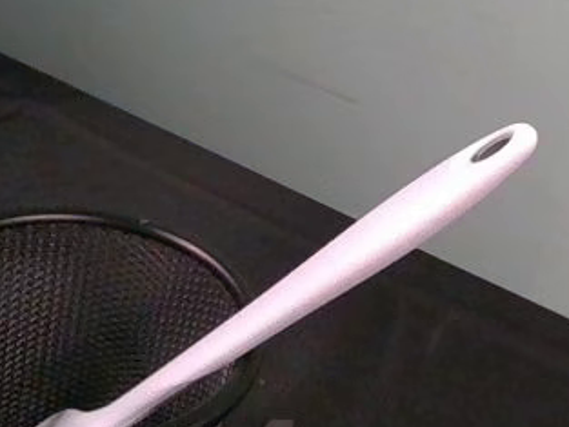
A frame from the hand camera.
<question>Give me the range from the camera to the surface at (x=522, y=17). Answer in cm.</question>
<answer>63.3</answer>
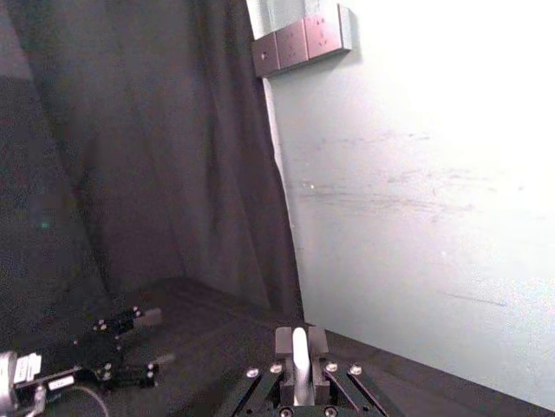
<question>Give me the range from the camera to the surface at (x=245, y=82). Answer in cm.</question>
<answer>86.7</answer>
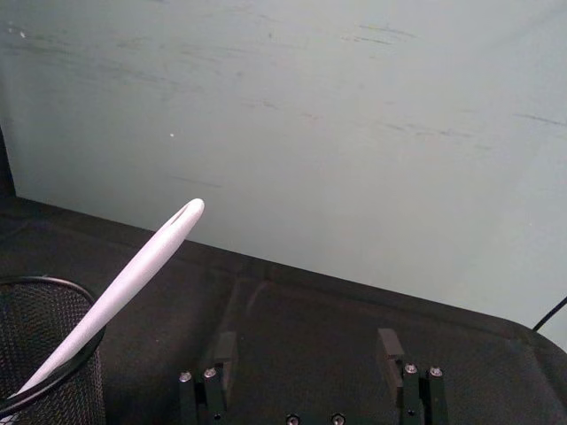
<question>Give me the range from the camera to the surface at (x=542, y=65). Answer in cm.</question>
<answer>53.6</answer>
